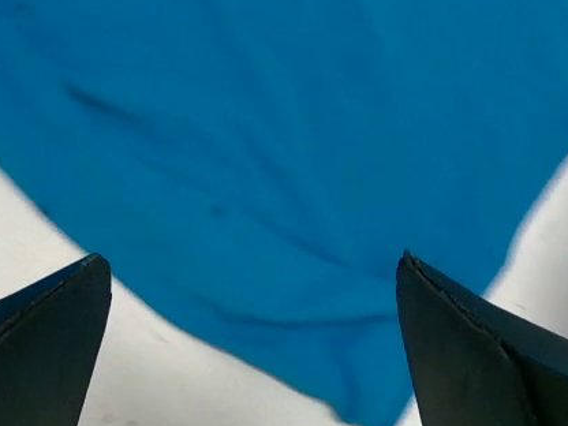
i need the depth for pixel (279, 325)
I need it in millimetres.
Pixel (279, 325) sits about 328mm away.
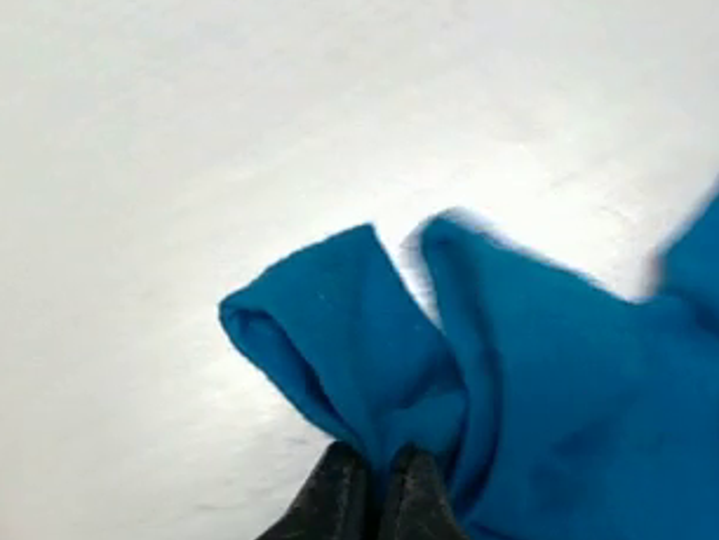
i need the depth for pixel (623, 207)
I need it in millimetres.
Pixel (623, 207) sits about 293mm away.
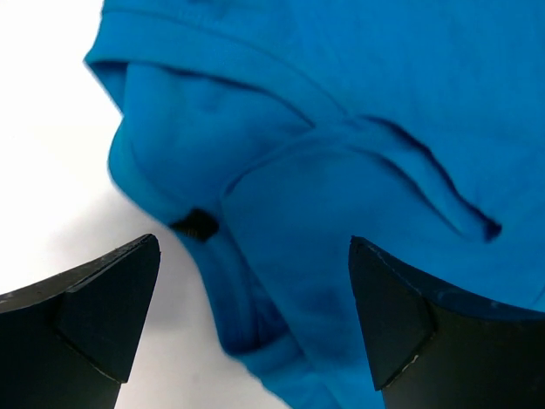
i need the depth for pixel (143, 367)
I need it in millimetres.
Pixel (143, 367) sits about 191mm away.
